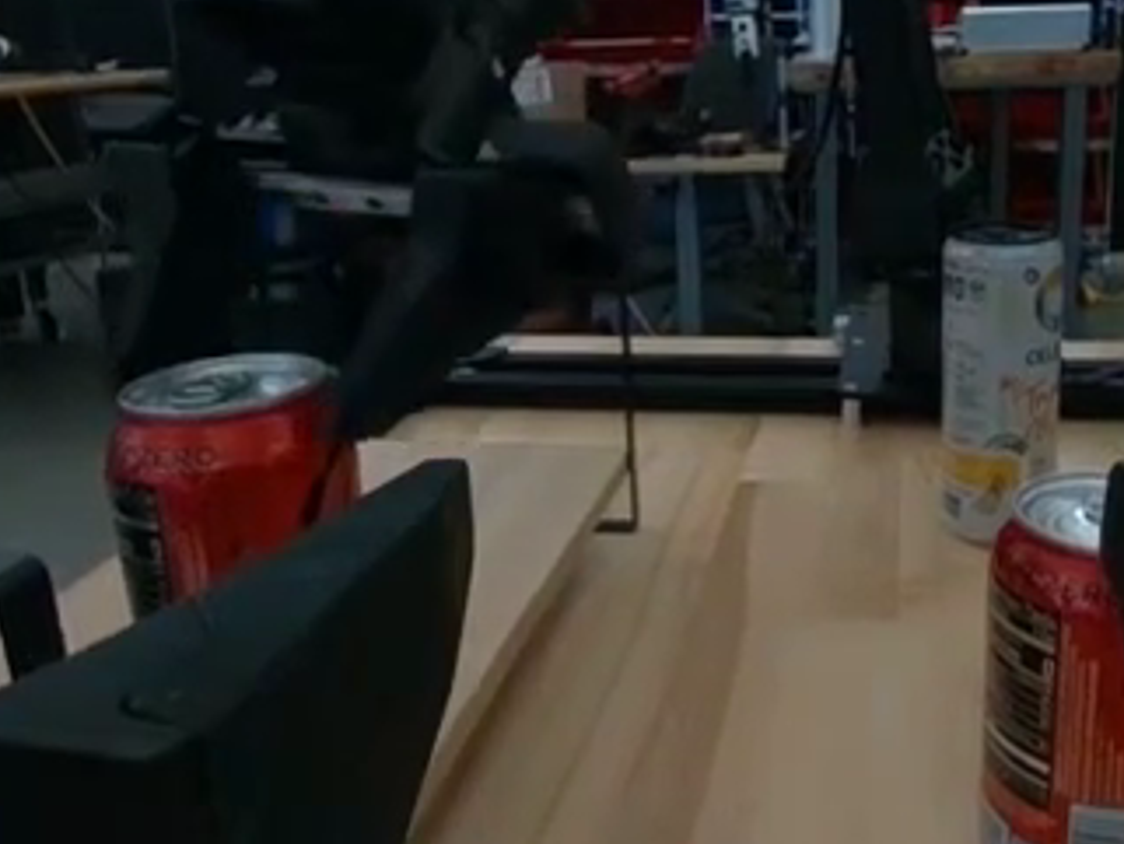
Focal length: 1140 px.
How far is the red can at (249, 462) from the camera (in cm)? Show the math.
Real size ≈ 5.3 cm
Opposite edges: (112, 505), (327, 439)
Size in pixels = √((327 - 112)² + (505 - 439)²) = 225 px
Depth = focal length × real size / size in pixels = 1140 × 5.3 / 225 = 26.9 cm
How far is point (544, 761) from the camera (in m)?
0.41
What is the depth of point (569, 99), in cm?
287.3
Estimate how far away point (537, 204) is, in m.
0.31
